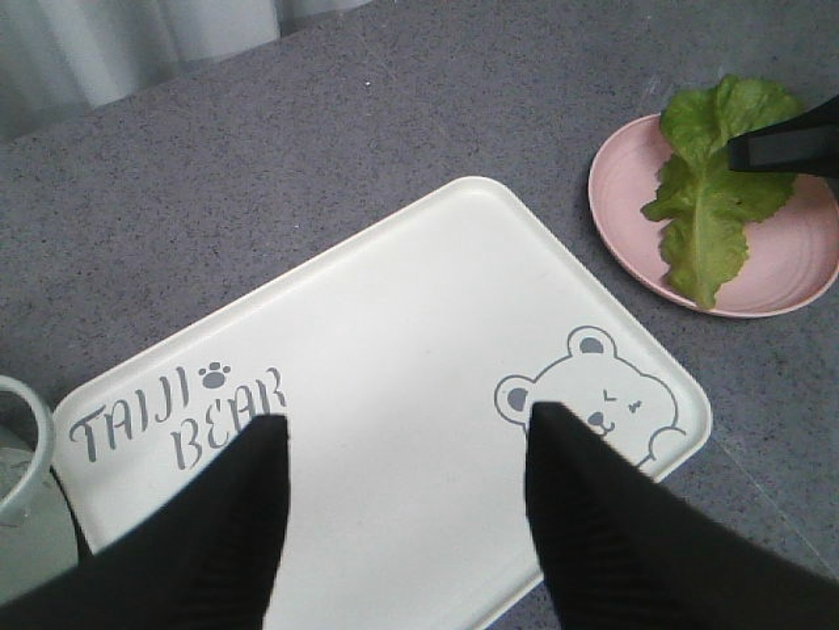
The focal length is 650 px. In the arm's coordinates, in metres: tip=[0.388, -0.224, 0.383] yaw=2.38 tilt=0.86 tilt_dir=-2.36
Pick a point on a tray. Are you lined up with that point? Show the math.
Tray: at (407, 348)
Spot straight below the gripper: (375, 573)
Gap right in the image ~ 0.019 m
Gap up in the image ~ 0.144 m
Image right, in the arm's axes = (cos(yaw), sin(yaw)) = (cos(2.38), sin(2.38)) = (-0.724, 0.690)
Image up, in the arm's axes = (-sin(yaw), cos(yaw)) = (-0.690, -0.724)
Move = gap right * image right + gap up * image up = 0.019 * (-0.724, 0.690) + 0.144 * (-0.690, -0.724) = (-0.113, -0.091) m
New position = tip + move = (0.388, -0.224) + (-0.113, -0.091) = (0.275, -0.315) m
Distance to move = sqrt((-0.113)**2 + (-0.091)**2) = 0.145 m
Lined up (within 0.02 m)? 0.145 >= 0.02, so no
